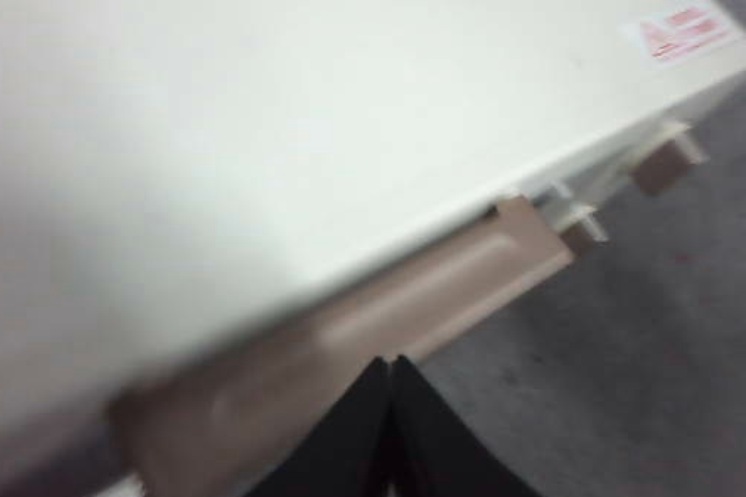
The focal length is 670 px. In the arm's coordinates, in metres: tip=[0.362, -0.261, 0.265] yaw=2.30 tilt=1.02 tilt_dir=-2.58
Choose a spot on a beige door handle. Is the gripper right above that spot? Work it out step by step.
Beige door handle: at (351, 338)
Going straight down, the gripper lands at: (365, 419)
Error right in the picture ≈ -0.001 m
Error up in the picture ≈ 0.026 m
Picture right, in the arm's axes = (cos(yaw), sin(yaw)) = (cos(2.30), sin(2.30)) = (-0.666, 0.746)
Picture up, in the arm's axes = (-sin(yaw), cos(yaw)) = (-0.746, -0.666)
Move = error right × picture right + error up × picture up = -0.001 × (-0.666, 0.746) + 0.026 × (-0.746, -0.666) = (-0.019, -0.018) m
Target = tip + move = (0.362, -0.261) + (-0.019, -0.018) = (0.343, -0.279) m
Length of the move = √((-0.019)² + (-0.018)²) = 0.026 m
Lined up (within 0.02 m)? 0.026 ≥ 0.02, so no
